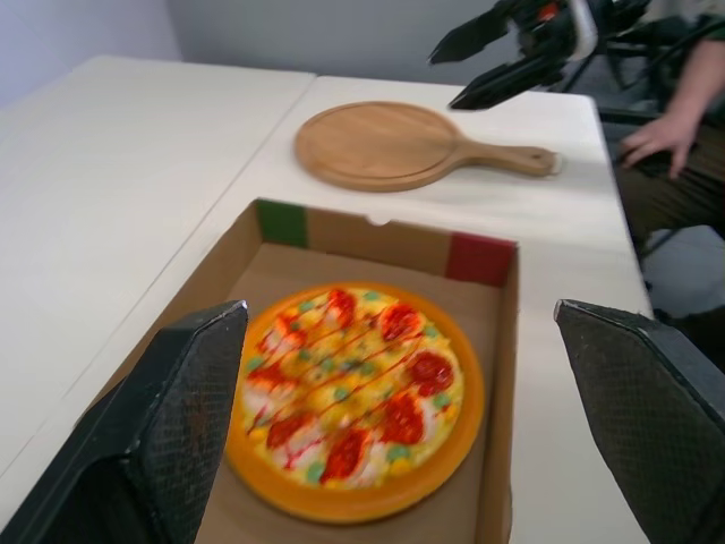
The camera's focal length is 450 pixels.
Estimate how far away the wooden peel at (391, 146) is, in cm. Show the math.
Real size ~ 25.7 cm
Endpoints: (296, 146), (526, 146)
Size in pixels = 526 - 296 = 230 px
Distance from the camera = focal length * real size / size in pixels = 450 * 25.7 / 230 = 50.3 cm
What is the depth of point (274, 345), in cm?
29.6
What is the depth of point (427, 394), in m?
0.271
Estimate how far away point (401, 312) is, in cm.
31.5
